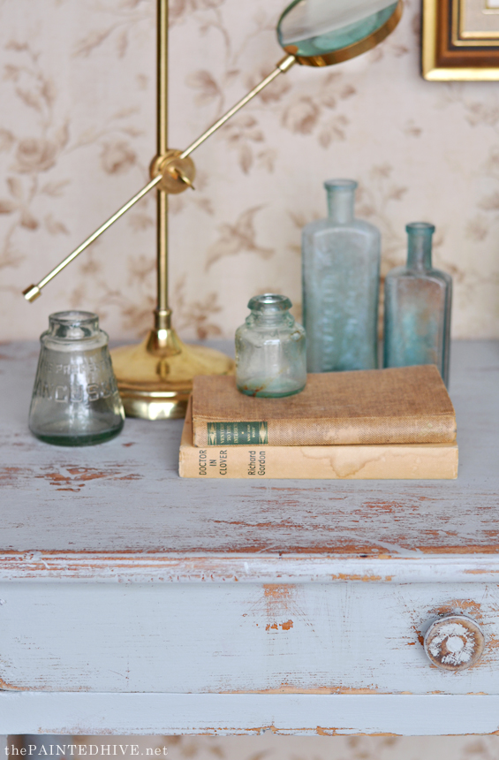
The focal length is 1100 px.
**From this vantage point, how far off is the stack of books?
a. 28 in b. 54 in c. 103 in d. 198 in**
a. 28 in

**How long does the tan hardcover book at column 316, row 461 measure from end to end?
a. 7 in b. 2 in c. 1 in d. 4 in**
a. 7 in

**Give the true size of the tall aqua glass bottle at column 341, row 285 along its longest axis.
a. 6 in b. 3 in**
a. 6 in

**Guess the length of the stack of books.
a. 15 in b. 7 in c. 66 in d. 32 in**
b. 7 in

